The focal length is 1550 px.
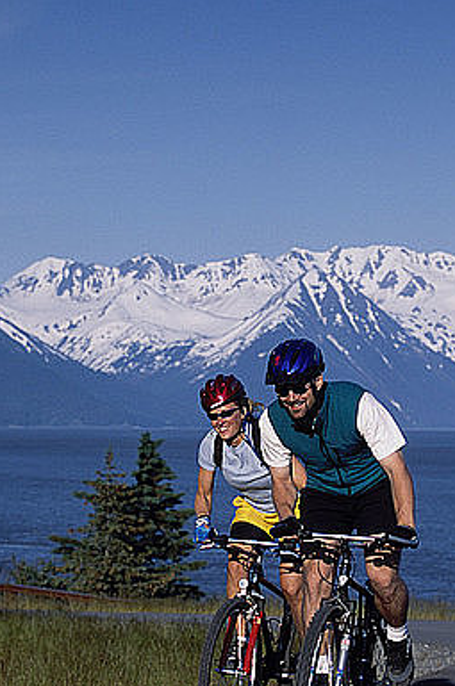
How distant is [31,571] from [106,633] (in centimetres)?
3339

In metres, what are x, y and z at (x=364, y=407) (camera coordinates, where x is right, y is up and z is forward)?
(0.66, -0.31, 7.43)

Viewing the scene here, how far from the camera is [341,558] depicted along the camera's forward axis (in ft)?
24.9

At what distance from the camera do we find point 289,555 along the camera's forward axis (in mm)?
7862

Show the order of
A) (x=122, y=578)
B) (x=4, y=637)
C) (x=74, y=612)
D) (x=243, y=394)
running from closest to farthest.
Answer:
(x=243, y=394)
(x=4, y=637)
(x=74, y=612)
(x=122, y=578)

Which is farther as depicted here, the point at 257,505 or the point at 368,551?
the point at 257,505

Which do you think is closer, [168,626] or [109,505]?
[168,626]

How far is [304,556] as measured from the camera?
7.58 m

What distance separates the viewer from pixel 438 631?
18106 mm

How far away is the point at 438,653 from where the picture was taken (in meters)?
15.1

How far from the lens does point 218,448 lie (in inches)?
356

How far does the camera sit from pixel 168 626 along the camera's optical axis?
585 inches

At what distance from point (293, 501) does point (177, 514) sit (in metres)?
43.8

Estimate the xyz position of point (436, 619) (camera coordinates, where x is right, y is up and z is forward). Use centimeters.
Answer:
(278, -369, 2064)

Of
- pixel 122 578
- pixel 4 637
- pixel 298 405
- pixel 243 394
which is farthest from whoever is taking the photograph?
pixel 122 578

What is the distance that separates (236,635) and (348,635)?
39.2 inches

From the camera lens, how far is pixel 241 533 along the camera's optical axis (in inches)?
352

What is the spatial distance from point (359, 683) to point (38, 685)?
3.62 meters

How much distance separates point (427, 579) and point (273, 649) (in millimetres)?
51531

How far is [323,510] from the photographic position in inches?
307

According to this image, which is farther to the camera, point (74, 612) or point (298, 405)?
point (74, 612)

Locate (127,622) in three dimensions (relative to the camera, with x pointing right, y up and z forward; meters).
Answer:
(-1.02, -2.87, 15.83)

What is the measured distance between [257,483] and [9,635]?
5.69 metres
